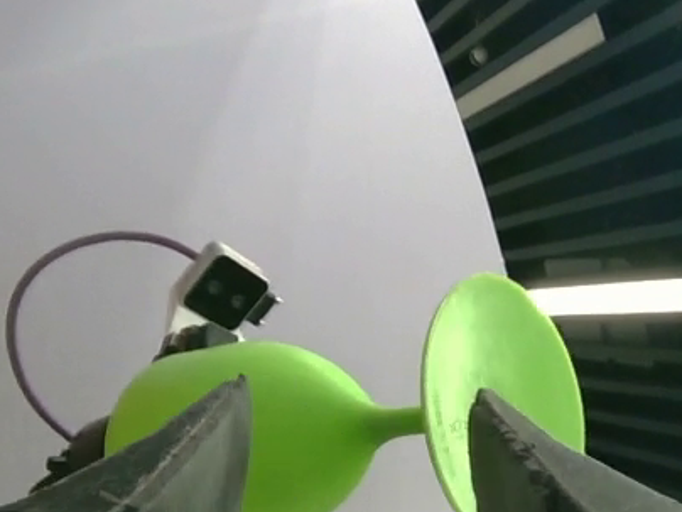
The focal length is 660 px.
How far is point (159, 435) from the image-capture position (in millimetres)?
107

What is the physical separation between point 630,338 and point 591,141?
886 mm

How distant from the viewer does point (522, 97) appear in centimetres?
272.4

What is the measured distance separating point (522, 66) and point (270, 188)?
2053 mm

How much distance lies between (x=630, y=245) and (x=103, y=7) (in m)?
2.313

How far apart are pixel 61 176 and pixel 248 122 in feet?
0.791

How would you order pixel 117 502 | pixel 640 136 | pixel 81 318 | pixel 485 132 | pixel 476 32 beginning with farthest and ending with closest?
pixel 485 132 > pixel 476 32 > pixel 640 136 > pixel 81 318 > pixel 117 502

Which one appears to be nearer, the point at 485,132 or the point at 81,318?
the point at 81,318

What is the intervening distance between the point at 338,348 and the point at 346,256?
0.412 ft

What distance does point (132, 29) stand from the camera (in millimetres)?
865

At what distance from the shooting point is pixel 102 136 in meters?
0.837

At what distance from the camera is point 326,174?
904 mm

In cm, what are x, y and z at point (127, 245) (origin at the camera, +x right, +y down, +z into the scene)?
(-26.3, -1.1, 83.0)

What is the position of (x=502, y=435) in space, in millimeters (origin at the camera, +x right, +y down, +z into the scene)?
(27, 30, 107)

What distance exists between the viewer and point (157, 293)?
83.1 cm

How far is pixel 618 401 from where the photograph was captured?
3013 millimetres

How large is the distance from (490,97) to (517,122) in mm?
169

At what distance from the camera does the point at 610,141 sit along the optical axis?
8.262 feet

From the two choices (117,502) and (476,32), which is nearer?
(117,502)

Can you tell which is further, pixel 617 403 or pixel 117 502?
pixel 617 403

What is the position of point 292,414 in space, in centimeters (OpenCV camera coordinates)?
(-1.7, 5.5, 22.7)

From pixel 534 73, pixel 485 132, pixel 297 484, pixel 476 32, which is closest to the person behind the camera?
pixel 297 484

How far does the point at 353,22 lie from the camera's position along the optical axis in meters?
0.950
